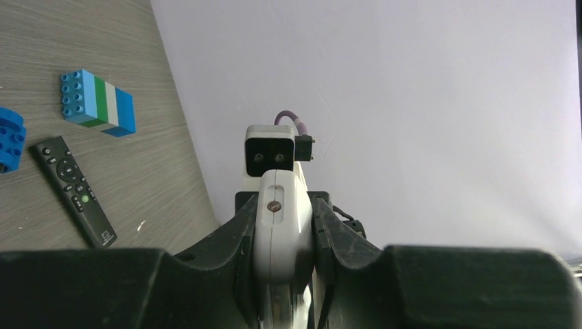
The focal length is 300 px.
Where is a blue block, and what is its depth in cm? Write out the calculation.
Position in the image: (13, 130)
Opposite edges: (13, 111), (13, 171)
Span in the image = 171 − 111 = 60 px
Actual span ≈ 5.8 cm
Distance = focal length × actual span / span in the image = 300 × 5.8 / 60 = 29.0 cm
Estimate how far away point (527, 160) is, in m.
0.733
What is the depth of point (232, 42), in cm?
70.9
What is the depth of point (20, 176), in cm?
31.0
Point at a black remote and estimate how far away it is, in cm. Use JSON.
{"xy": [51, 153], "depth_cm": 33.7}
